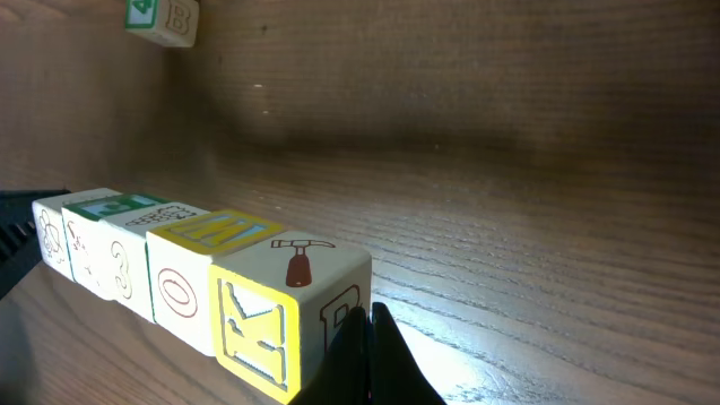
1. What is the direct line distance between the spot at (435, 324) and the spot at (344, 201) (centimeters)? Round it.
It comes to 8 cm.
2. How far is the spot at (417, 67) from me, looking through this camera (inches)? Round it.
Around 7 in.
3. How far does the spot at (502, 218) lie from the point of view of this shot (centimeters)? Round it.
Roughly 17 cm from the viewpoint.
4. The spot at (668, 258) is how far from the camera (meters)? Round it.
Its depth is about 0.14 m.
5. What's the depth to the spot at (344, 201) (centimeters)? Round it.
Looks like 20 cm.
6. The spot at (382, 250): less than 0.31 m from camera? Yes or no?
yes
